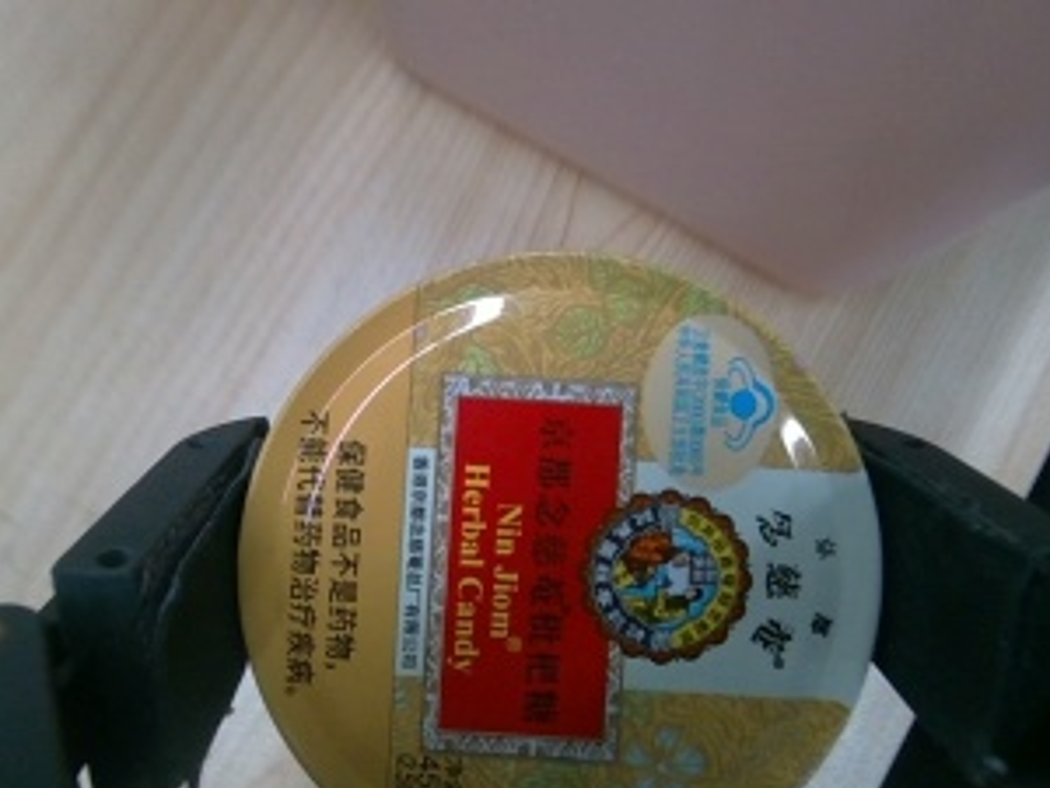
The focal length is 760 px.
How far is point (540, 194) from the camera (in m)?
0.201
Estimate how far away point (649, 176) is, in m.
0.184
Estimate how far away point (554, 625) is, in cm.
7.5
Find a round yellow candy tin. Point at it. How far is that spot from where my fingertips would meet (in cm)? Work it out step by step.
Where the fingertips would meet: at (527, 471), depth ~ 11.4 cm
Round yellow candy tin: at (561, 530), depth ~ 7.5 cm
Ahead = object depth - fingertip depth = 7.5 - 11.4 = -3.9 cm
Right of the fingertips ~ 0.0 cm
Down from the fingertips ~ 0.3 cm
Distance = sqrt(ahead**2 + right**2 + down**2) = sqrt((-3.9)**2 + 0.0**2 + 0.3**2) = 3.9 cm
